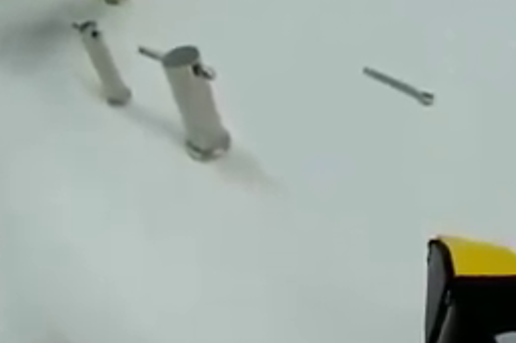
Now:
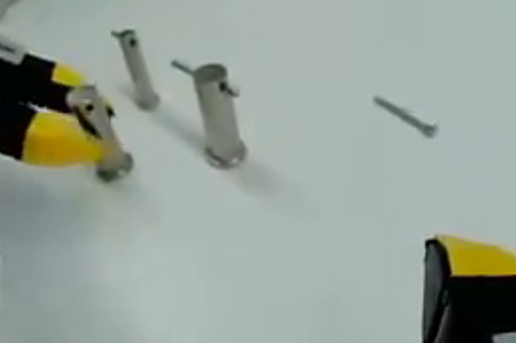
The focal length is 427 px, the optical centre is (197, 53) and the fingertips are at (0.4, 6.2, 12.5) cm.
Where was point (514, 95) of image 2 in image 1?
[507, 55]
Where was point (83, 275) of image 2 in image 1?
[70, 270]
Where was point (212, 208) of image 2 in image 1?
[197, 200]
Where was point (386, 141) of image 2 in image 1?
[378, 113]
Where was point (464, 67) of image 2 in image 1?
[451, 29]
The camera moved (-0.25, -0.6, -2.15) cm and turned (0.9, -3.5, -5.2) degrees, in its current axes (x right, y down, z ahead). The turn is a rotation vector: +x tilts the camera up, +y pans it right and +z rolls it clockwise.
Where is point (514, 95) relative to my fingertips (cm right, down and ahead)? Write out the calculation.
Match in image 1: (507, 55)
Lens distortion: too large to triangulate
Depth ≈ 24.6 cm
Right of the camera ≈ 23.1 cm
Down from the camera ≈ 3.1 cm
Offset = (right, down, depth) − fingertips = (23.1, 3.1, 24.6) − (0.4, 6.2, 12.5) = (22.7, -3.1, 12.1) cm
Would the fingertips close on that exact spot? no
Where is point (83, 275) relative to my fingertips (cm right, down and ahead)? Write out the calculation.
Match in image 1: (70, 270)
Lens distortion: too large to triangulate
Depth ≈ 20.7 cm
Right of the camera ≈ -6.3 cm
Down from the camera ≈ 12.3 cm
Offset = (right, down, depth) − fingertips = (-6.3, 12.3, 20.7) − (0.4, 6.2, 12.5) = (-6.7, 6.1, 8.2) cm
Would the fingertips close on that exact spot? no
